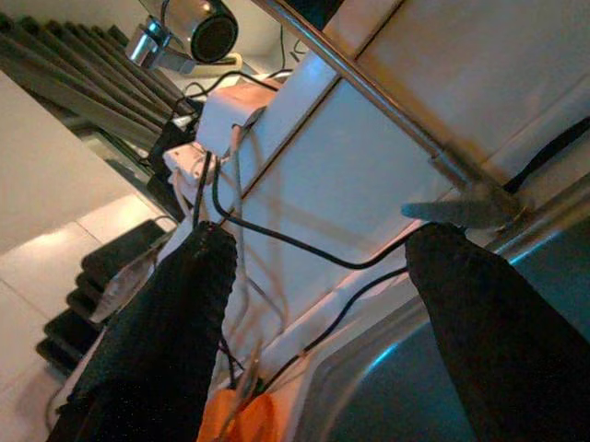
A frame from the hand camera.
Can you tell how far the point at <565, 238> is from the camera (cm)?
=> 27.0
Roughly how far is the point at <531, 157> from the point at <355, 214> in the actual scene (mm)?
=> 175
